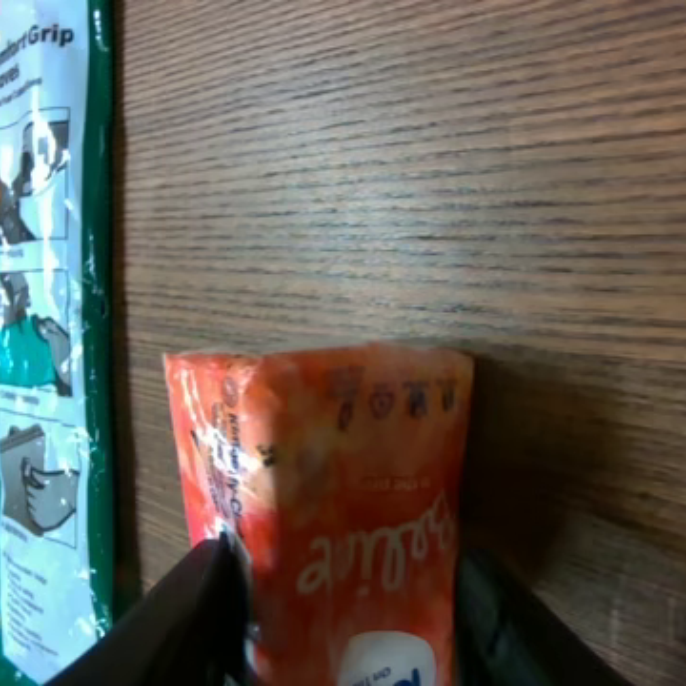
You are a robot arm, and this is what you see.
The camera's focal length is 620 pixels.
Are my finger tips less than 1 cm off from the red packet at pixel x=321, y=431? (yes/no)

no

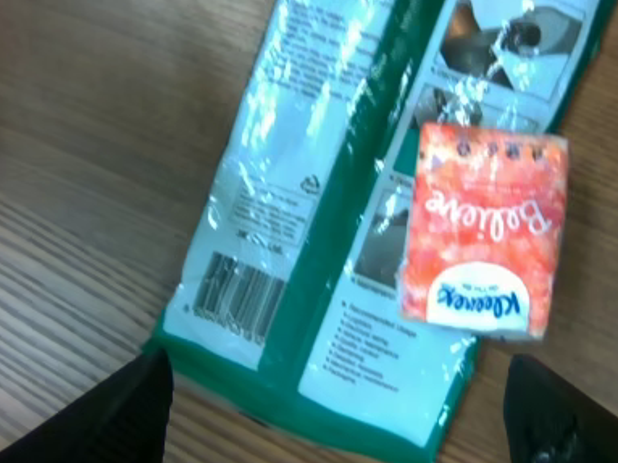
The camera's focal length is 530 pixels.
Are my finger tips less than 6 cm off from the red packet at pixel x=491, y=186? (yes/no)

no

